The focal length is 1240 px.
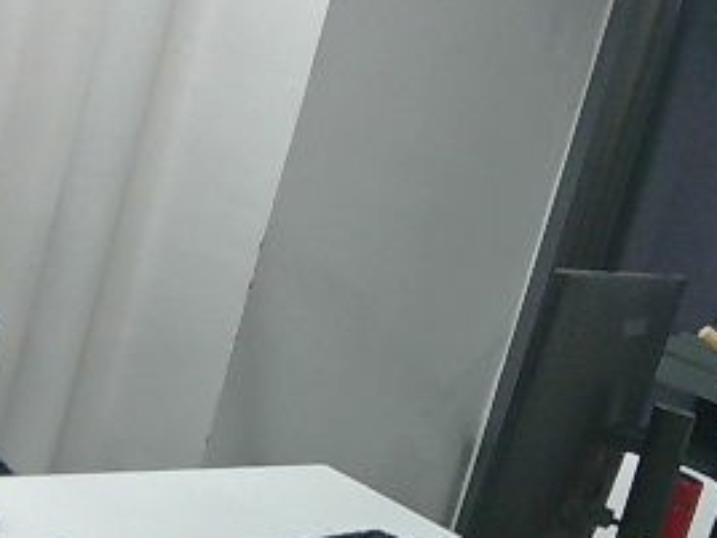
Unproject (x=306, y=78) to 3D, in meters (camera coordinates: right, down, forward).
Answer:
(-0.092, -0.348, 2.345)

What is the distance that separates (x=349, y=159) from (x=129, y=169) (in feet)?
1.442

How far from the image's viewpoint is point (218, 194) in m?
2.450

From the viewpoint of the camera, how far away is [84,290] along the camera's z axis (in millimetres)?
2598

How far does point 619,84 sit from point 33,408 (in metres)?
1.523

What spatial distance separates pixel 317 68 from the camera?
2.352m

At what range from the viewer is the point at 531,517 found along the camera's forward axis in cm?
107.7

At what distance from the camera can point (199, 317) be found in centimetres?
246.2

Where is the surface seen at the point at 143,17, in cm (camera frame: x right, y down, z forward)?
(-41.0, -48.5, 251.9)

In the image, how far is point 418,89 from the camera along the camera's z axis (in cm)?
257.6

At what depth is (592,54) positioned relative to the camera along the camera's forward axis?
3.006 metres

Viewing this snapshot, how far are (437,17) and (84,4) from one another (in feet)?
2.293

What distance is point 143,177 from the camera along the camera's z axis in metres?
2.553

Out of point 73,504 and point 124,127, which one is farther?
point 124,127

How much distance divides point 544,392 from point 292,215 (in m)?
1.466

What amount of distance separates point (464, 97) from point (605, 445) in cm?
157.0

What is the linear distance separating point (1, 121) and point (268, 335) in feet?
2.374

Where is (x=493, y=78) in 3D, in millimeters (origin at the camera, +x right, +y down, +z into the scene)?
(298, -418, 2752)

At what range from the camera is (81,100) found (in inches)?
102.20
